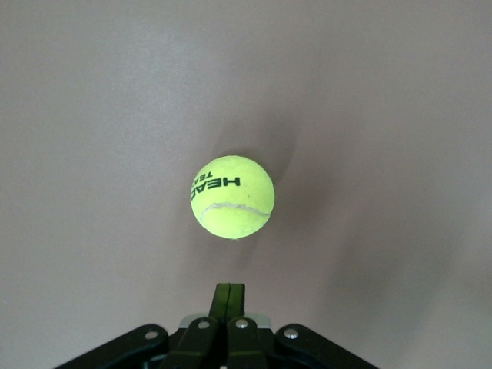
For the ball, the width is 6 centimeters.
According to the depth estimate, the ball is 21 centimeters from the camera.
